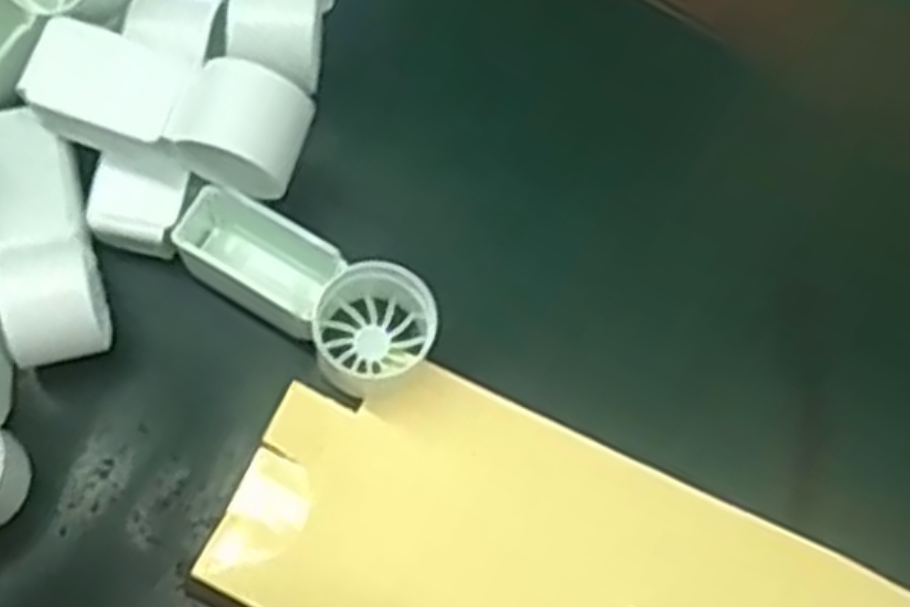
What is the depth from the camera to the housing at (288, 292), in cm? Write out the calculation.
Edges: (185, 211), (423, 361)
Actual size across the line of sight ~ 9.7 cm
Apparent size = sqrt((423 - 185)**2 + (361 - 211)**2) = 281 px
Focal length ~ 1100 px
Depth = focal length * actual size / apparent size = 1100 * 9.7 / 281 = 38.0 cm
